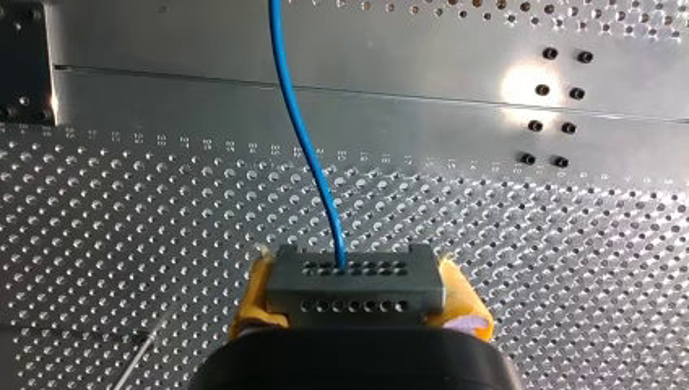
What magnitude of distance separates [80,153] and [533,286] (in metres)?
0.440

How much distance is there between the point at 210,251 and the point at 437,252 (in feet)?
0.715

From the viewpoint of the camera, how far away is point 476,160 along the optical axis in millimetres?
441

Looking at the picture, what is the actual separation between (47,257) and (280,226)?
22.3 centimetres

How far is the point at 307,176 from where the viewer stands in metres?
0.445

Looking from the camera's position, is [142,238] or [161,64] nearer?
[161,64]

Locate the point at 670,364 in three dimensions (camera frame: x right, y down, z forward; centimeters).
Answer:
(33.8, 16.3, 51.1)

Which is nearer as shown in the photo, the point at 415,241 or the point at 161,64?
the point at 161,64

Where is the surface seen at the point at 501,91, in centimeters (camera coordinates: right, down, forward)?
(13.3, -10.1, 42.3)

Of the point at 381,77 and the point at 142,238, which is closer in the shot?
the point at 381,77

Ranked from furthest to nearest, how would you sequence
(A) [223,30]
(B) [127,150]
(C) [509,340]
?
(C) [509,340] → (B) [127,150] → (A) [223,30]

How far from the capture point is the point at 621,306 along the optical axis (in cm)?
48.9

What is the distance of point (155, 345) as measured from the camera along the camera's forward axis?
498 millimetres

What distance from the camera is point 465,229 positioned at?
1.521ft

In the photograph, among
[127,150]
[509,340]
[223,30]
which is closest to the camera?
[223,30]

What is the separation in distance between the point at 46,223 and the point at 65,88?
0.419 feet

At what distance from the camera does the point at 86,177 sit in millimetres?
443

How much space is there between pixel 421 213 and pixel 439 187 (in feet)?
0.097

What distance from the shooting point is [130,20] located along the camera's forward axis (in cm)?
40.3

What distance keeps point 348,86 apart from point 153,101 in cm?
16.8

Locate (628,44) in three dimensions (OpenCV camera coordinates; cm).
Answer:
(23.6, -13.7, 41.1)

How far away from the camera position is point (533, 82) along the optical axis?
42.0 cm

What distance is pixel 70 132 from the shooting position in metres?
0.431
